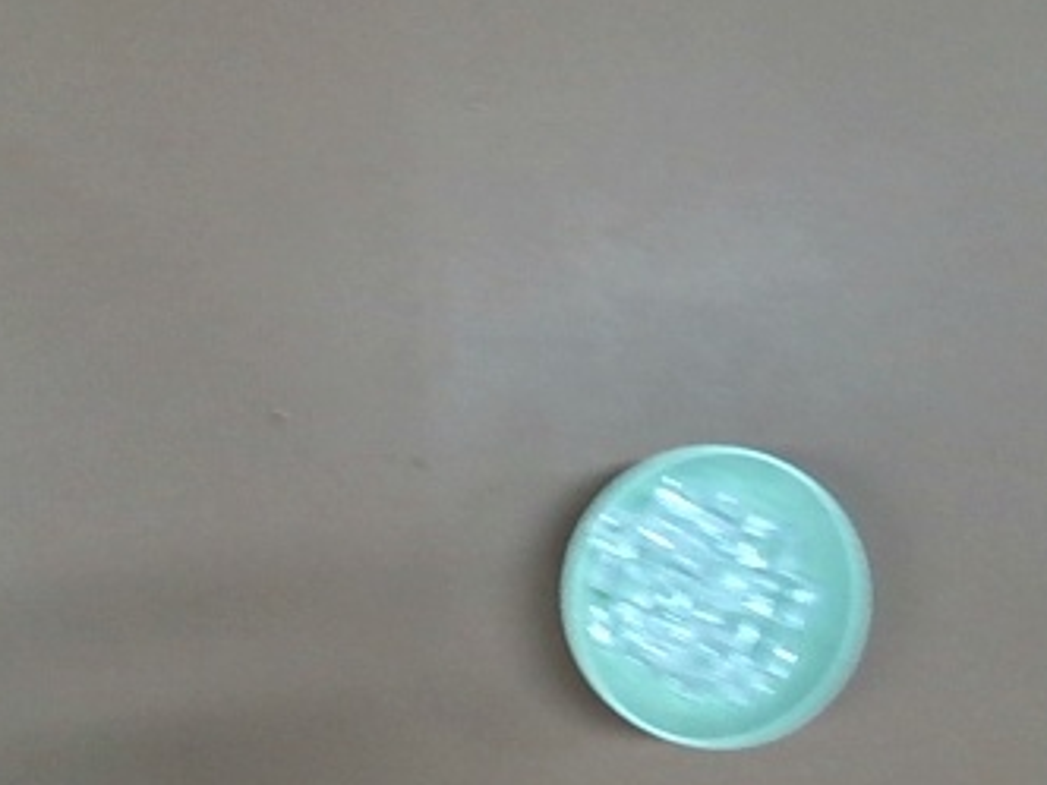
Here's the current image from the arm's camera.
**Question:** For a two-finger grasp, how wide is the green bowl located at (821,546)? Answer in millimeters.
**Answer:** around 142 mm

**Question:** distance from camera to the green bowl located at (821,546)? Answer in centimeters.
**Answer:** around 56.8 cm

